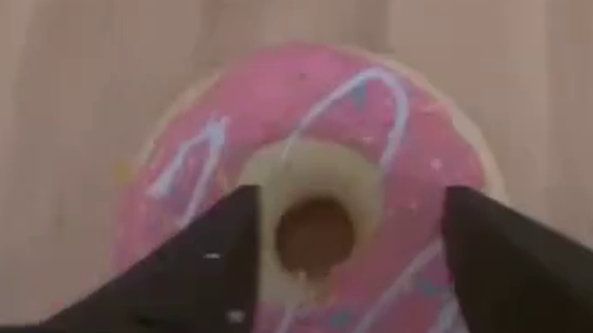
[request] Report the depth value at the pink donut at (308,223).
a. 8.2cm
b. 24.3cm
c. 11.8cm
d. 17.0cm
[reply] c
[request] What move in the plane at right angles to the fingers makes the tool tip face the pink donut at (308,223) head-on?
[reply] left: 1.0cm and down: 0.7cm
